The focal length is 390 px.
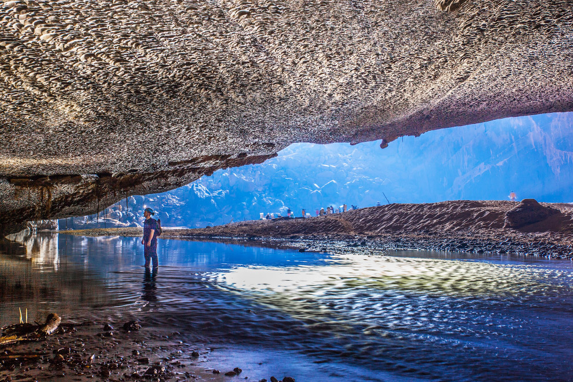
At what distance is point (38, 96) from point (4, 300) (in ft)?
13.7

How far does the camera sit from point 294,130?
1115cm

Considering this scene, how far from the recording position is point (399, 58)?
22.6 feet

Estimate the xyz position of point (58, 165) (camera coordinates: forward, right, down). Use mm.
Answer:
(11734, -6852, -756)

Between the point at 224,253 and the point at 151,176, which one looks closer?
the point at 151,176

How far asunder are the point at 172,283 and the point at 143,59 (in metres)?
6.21

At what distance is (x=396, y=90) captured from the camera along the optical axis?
840 cm

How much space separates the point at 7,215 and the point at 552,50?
62.8ft

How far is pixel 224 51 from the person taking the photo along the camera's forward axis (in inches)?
239

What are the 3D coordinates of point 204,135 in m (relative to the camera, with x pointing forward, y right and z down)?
(10.39, -2.19, -1.47)

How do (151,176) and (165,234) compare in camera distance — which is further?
(165,234)

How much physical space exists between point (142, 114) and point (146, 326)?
14.4ft

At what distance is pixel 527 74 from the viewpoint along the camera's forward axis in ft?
25.3

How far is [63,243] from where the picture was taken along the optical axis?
101ft

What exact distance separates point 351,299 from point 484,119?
670cm

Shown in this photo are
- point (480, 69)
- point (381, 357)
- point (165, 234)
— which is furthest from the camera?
point (165, 234)

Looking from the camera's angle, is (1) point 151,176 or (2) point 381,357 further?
(1) point 151,176

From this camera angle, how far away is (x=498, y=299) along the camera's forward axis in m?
8.12

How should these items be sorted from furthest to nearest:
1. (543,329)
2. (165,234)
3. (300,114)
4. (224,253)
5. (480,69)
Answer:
(165,234), (224,253), (300,114), (480,69), (543,329)

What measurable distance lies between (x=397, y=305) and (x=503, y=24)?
16.9ft

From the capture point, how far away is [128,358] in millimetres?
4477

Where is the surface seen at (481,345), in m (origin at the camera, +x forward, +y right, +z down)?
(5.14, 2.57, 2.03)

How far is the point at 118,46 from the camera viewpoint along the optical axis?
549 cm
